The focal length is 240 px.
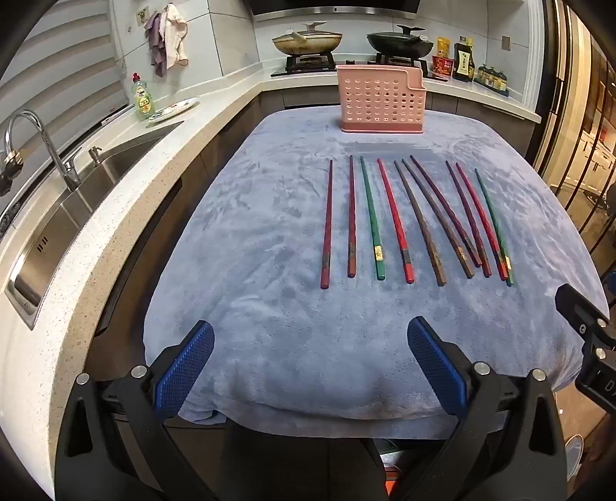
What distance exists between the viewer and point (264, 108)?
2.657ft

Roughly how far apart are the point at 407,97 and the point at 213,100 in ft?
1.900

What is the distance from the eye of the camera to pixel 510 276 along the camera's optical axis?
0.635 ft

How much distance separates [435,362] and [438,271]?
161mm

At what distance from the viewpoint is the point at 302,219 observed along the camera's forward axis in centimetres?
29.4

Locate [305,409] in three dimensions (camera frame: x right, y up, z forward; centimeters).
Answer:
(-0.3, -13.1, 16.3)

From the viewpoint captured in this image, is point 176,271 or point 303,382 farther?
point 176,271

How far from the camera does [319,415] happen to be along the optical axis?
163mm

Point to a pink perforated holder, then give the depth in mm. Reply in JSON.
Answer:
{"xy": [381, 100], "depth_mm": 387}

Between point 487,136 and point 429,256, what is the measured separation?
0.495m

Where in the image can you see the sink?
(89, 200)

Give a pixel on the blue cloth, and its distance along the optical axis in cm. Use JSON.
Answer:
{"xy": [270, 239], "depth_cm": 27.7}

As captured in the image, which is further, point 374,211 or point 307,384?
point 374,211

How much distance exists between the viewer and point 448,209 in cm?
27.2

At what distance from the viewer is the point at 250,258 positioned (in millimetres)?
263

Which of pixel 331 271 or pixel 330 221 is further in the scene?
pixel 330 221

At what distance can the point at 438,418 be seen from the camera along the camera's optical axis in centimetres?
13.9

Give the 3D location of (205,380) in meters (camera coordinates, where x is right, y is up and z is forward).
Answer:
(-0.095, -0.120, 0.179)

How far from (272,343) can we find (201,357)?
0.363ft

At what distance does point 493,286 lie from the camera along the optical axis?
198 millimetres
